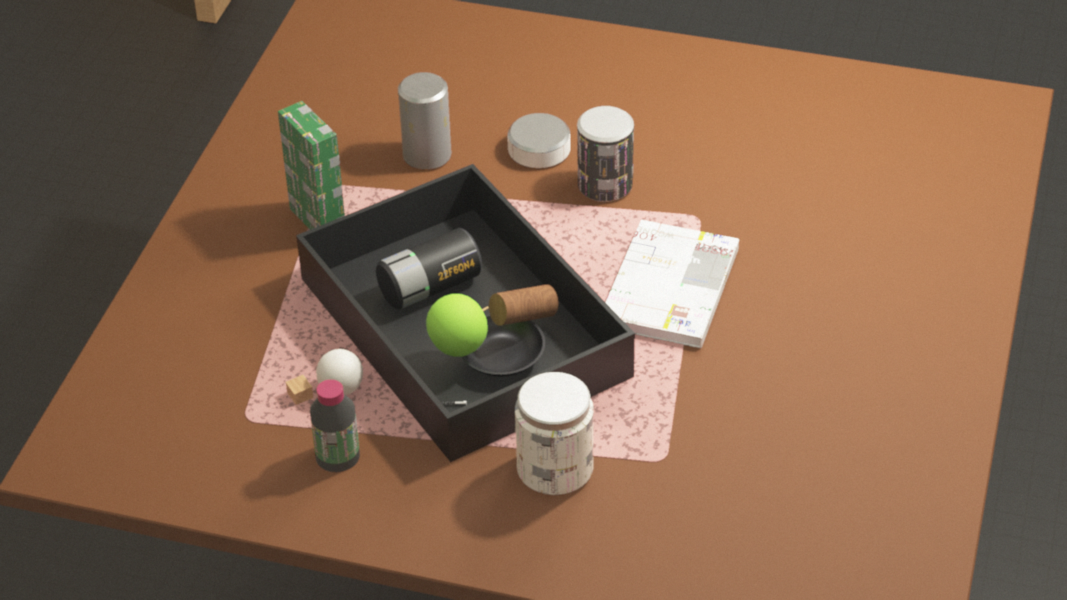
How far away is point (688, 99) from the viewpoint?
3.039 meters

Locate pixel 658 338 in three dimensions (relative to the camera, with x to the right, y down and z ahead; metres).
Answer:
(0.155, 0.048, 2.686)

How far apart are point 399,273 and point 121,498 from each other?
0.445 m

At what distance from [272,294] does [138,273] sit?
182 millimetres

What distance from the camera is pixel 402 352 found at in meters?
2.674

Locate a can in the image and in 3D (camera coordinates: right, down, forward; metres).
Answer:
[428,268], at (-0.131, -0.039, 2.701)

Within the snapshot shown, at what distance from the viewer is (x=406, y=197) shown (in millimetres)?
2785

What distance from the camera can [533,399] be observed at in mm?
2444

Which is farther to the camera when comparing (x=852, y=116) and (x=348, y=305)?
(x=852, y=116)

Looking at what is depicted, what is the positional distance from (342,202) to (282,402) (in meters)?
0.319

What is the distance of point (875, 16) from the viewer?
13.799 ft

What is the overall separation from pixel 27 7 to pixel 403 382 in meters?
2.015

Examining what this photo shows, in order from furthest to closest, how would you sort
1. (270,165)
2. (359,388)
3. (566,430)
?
(270,165), (359,388), (566,430)

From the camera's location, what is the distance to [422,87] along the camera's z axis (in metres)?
2.871

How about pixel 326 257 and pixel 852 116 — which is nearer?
pixel 326 257

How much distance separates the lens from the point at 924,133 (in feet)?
9.757

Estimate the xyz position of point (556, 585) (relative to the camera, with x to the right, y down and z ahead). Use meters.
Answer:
(0.026, 0.318, 2.405)

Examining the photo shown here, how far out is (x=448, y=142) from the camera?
9.604 feet
